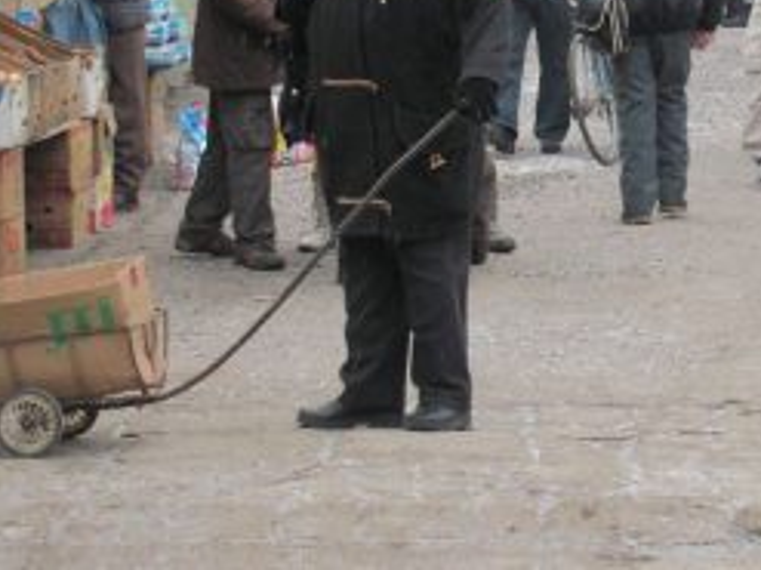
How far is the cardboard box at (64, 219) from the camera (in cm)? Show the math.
Opposite edges: (26, 219), (94, 219)
Actual size ≈ 28.3 cm
Size in the image = 94 - 26 = 68 px
Focal length ≈ 3050 px
Distance = focal length * actual size / size in the image = 3050 * 28.3 / 68 = 1269.3 cm
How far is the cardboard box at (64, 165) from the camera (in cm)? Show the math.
Opposite edges: (79, 122), (79, 193)
Actual size ≈ 29.5 cm
Size in the image = 193 - 122 = 71 px
Distance = focal length * actual size / size in the image = 3050 * 29.5 / 71 = 1267.3 cm
